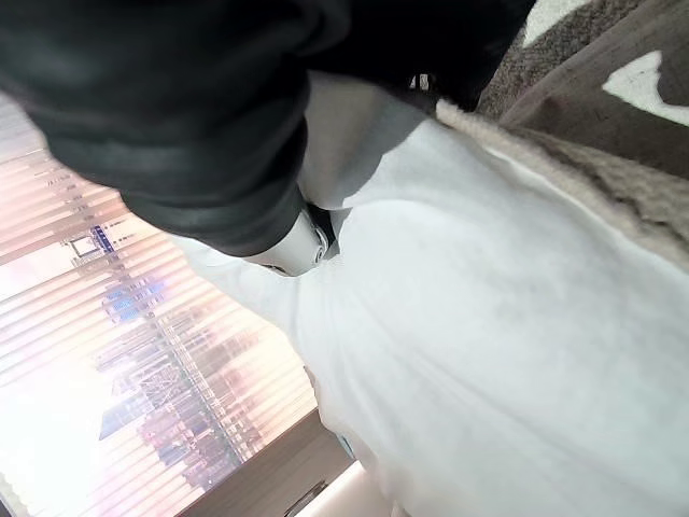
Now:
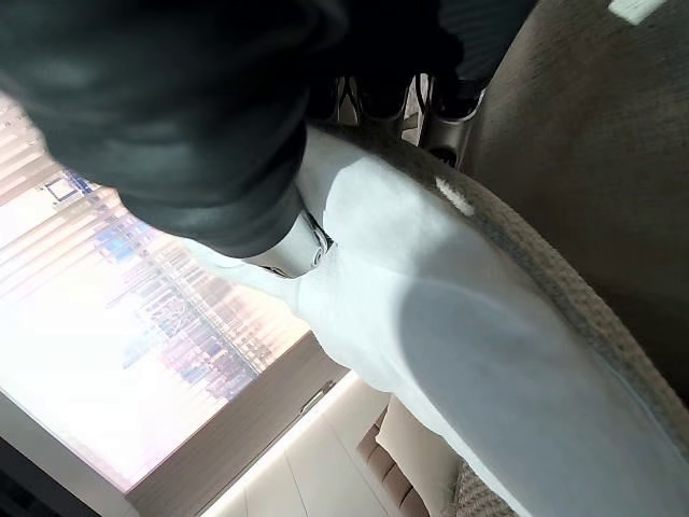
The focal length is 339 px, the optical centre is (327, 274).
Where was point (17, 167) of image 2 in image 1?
[49, 221]
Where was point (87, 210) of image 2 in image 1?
[104, 268]
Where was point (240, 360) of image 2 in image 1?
[226, 443]
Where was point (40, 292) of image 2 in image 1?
[35, 344]
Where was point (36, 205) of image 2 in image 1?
[55, 258]
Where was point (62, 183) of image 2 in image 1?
[87, 241]
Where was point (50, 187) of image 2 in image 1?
[74, 244]
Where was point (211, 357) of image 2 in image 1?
[195, 435]
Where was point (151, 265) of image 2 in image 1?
[153, 328]
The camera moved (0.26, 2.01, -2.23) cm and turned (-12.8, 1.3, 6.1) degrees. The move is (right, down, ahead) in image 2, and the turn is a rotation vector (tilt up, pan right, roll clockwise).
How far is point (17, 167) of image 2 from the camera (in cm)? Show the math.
In image 1: (49, 221)
Lens distortion: small
Corrected for the turn = (49, 221) rotated by (12.8, -1.3, -6.1) degrees = (12, 171)
Parallax in x = 12 - 17 = -5 px, too small to triangulate
Estimated depth ≈ 113.3 cm
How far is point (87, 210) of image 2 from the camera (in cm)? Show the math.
In image 1: (104, 268)
Lens distortion: small
Corrected for the turn = (104, 268) rotated by (12.8, -1.3, -6.1) degrees = (84, 216)
Parallax in y = 216 - 210 = 6 px, too small to triangulate
Estimated depth ≈ 123.4 cm
